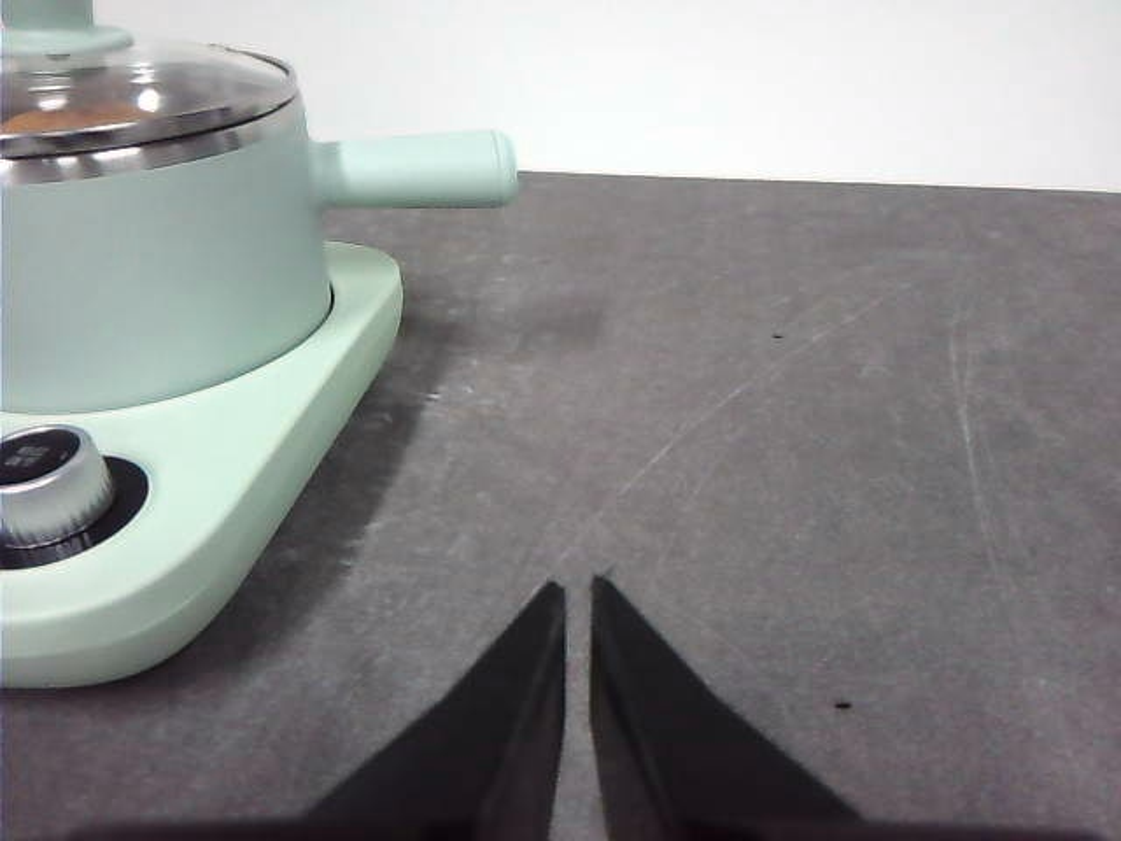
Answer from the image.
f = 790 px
Getting the lid near (83, 88) to the side handle near (465, 167) means moving it which way on screen, right or left? -> Right.
The gripper's maximum opening is 10mm. Is the side handle near (465, 167) too wide to go between the fingers? -> Yes.
